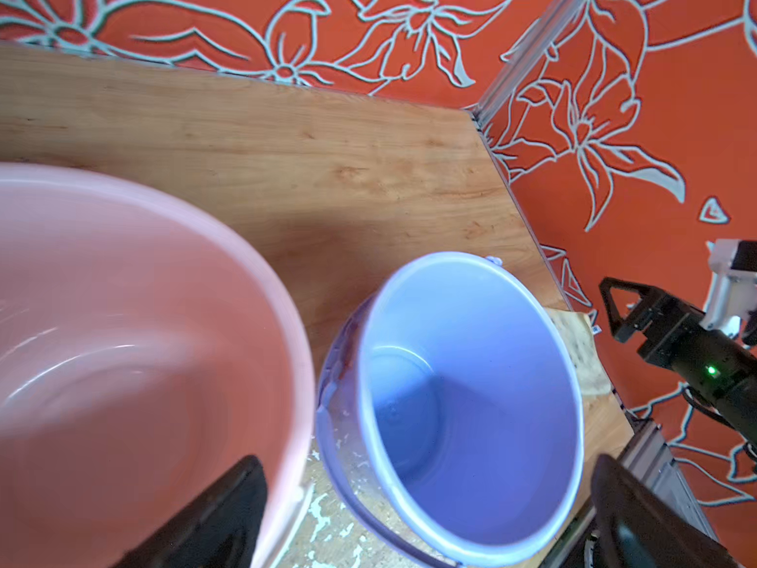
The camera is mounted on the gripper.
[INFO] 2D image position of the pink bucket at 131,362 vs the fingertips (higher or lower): higher
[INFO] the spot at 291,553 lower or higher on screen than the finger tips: lower
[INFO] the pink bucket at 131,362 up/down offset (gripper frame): down by 9.5 centimeters
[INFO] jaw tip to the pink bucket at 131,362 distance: 31.5 centimeters
